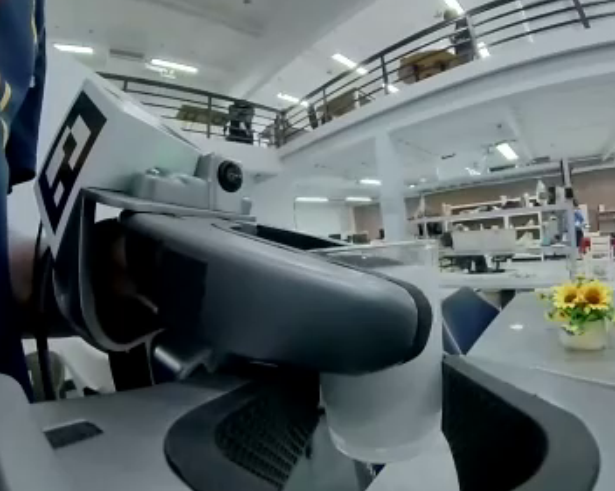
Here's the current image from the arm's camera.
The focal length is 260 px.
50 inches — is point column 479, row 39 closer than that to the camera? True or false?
false

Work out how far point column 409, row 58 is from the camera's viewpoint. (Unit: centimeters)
About 291.4 centimeters from the camera.

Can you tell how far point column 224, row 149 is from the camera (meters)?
Point column 224, row 149 sits about 4.408 meters away.

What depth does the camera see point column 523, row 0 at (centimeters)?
It's about 165.8 centimeters away.

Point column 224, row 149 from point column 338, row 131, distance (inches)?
Around 78.0 inches, point to point.

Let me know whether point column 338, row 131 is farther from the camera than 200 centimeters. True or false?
true

